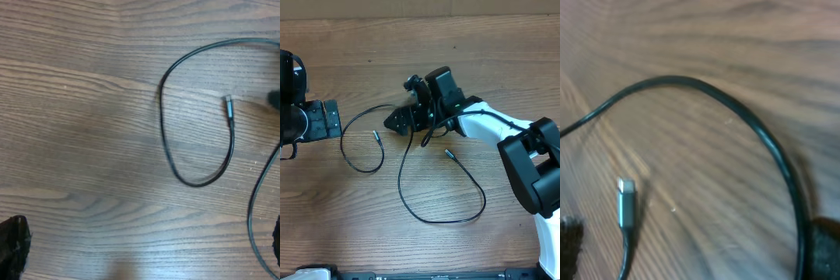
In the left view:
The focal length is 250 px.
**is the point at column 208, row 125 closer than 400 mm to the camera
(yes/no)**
Yes.

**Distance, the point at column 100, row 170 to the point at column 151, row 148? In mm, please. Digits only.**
75

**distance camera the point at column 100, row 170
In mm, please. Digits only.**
342

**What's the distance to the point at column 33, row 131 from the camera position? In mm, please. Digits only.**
339

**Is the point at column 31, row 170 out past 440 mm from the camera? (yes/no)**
No.

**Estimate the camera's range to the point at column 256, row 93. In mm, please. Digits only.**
327

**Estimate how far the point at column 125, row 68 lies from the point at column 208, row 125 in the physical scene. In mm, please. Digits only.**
132

